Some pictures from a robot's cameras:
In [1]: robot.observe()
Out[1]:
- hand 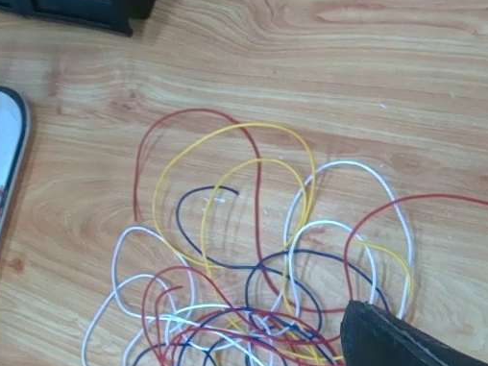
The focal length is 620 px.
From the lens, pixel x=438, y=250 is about 39 centimeters away.
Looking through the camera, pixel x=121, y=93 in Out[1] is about 52 centimeters away.
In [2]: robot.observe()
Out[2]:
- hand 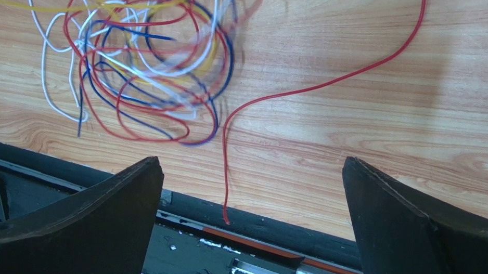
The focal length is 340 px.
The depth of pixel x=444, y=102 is 19 centimeters.
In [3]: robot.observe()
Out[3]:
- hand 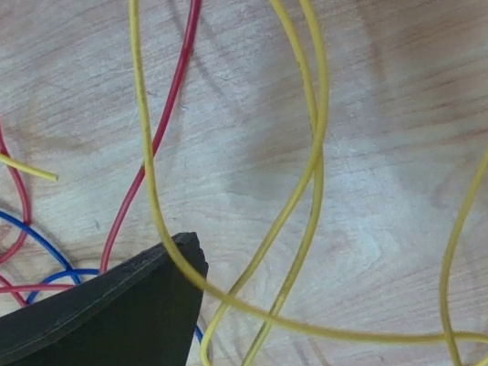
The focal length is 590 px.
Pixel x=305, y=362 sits 19 centimeters from the camera.
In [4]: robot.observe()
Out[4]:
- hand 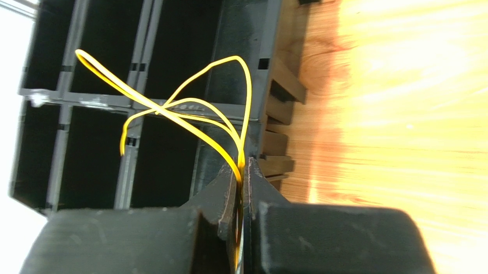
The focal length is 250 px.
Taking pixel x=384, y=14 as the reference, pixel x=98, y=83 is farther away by 8 centimeters.
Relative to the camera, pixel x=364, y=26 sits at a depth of 20 centimeters.
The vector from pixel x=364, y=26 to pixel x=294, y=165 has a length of 13 centimeters.
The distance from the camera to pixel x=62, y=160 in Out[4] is 27 centimeters.
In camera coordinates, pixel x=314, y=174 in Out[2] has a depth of 24 centimeters.
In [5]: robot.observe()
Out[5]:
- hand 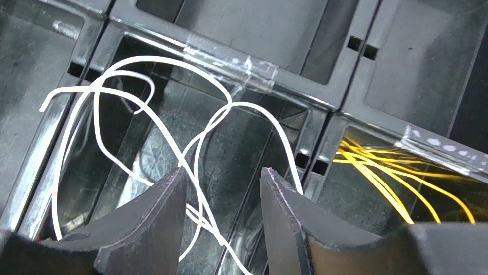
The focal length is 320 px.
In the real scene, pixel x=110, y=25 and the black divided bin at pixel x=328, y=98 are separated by 11 centimeters, point to point.
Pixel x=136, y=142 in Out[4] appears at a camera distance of 21 centimeters.
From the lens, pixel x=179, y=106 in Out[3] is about 16 centimeters away.
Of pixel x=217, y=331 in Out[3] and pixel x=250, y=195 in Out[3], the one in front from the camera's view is pixel x=250, y=195 in Out[3].
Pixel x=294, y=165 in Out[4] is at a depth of 22 centimeters.
